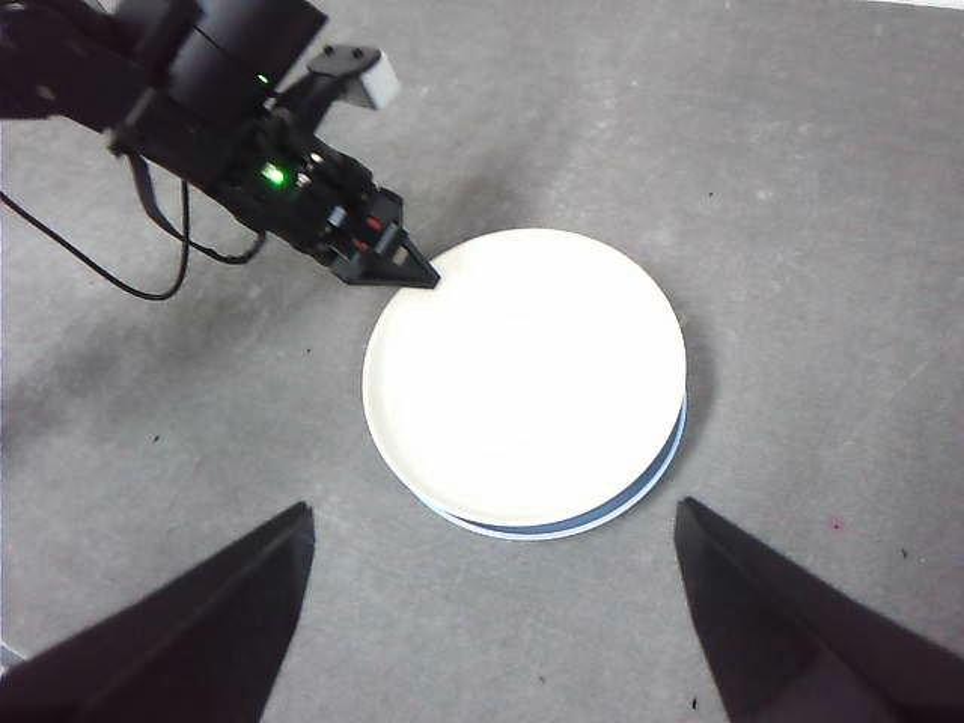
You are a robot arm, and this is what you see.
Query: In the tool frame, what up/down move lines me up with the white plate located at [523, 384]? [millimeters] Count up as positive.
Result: -100
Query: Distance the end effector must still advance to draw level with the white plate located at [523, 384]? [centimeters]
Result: 29.3
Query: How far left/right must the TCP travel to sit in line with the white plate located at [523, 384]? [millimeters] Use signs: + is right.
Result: +18
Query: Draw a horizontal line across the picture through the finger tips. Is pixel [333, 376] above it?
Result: yes
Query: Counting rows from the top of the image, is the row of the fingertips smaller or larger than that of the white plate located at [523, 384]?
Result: larger
